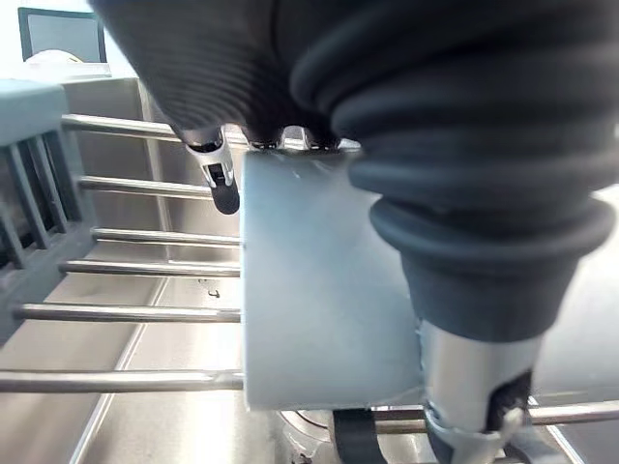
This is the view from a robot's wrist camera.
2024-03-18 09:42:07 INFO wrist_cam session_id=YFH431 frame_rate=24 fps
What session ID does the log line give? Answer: YFH431
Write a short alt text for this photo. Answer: A black ribbed robot hand with a flat white slab above a metal sink crossed by steel bars.
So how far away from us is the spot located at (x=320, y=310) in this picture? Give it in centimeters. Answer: 8.0 cm
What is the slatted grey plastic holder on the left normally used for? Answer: Holding utensils while they drain
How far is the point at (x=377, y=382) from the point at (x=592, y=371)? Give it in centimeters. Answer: 6.2 cm
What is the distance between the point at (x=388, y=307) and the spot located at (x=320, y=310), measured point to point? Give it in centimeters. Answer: 1.8 cm
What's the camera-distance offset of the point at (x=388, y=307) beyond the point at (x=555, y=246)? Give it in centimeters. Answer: 2.8 cm
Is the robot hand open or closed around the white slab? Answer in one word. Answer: Closed
